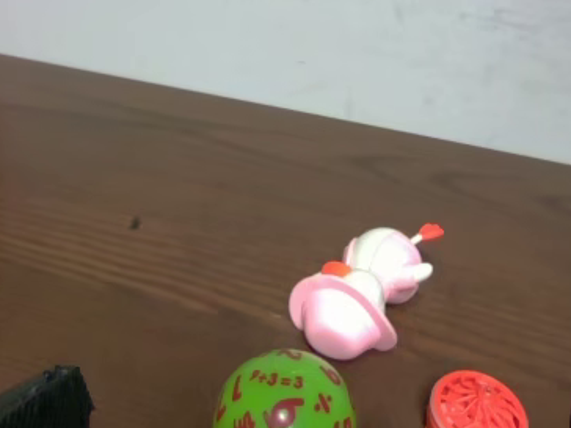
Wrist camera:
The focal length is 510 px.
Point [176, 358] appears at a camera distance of 0.305 metres.
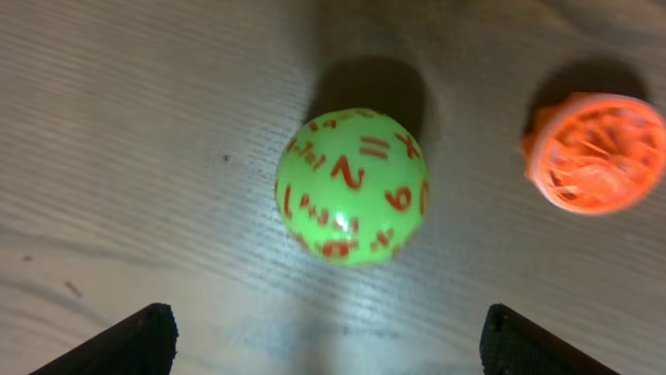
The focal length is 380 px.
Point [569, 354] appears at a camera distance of 0.068 metres.
